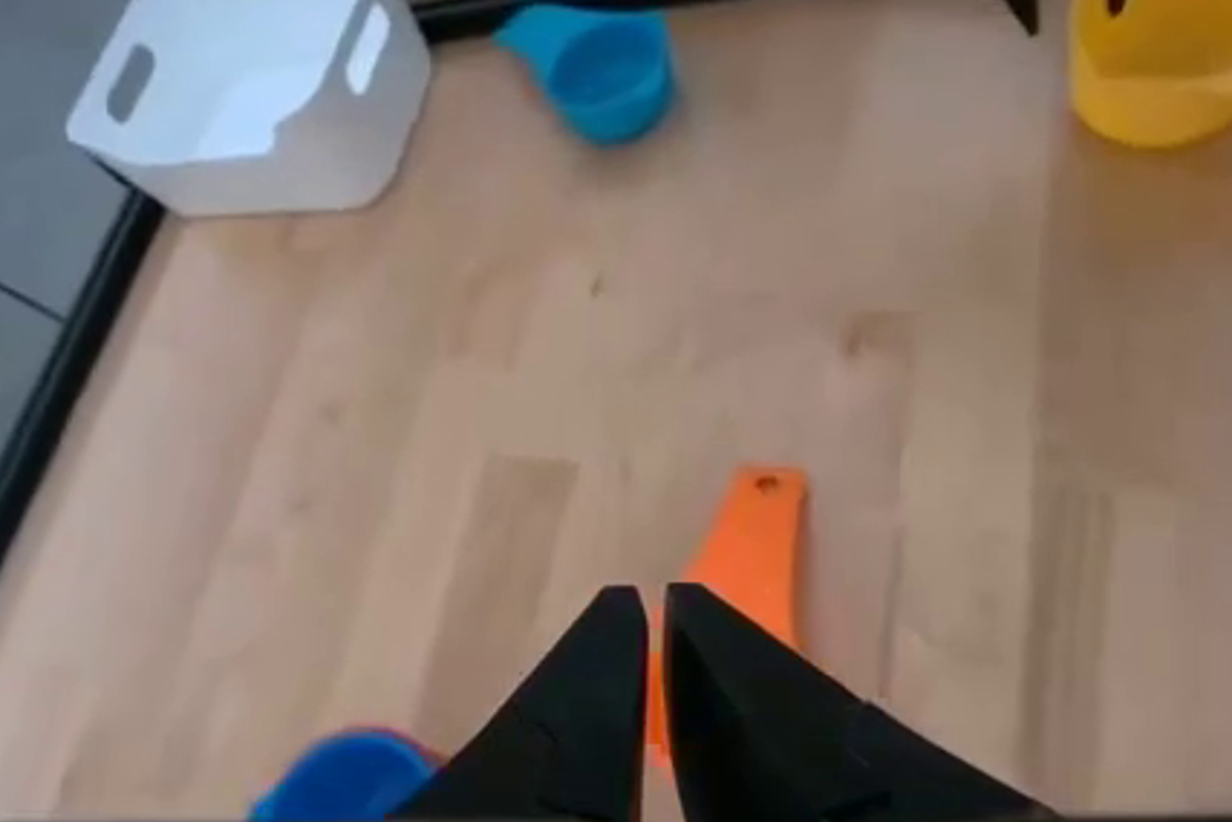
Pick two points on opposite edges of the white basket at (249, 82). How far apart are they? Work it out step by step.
True size ~ 21.9 cm
Edges: (85, 84), (428, 70)
Size in pixels = sqrt((428 - 85)**2 + (84 - 70)**2) = 343 px
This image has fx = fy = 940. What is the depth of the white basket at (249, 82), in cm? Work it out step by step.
Depth = focal length * true size / size in pixels = 940 * 21.9 / 343 = 60.0 cm
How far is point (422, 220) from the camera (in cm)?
53.0
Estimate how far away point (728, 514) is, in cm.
37.2
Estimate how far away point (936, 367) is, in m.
0.380
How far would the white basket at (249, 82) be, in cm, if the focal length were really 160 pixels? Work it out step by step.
Depth = focal length * true size / size in pixels = 160 * 21.9 / 343 = 10.2 cm
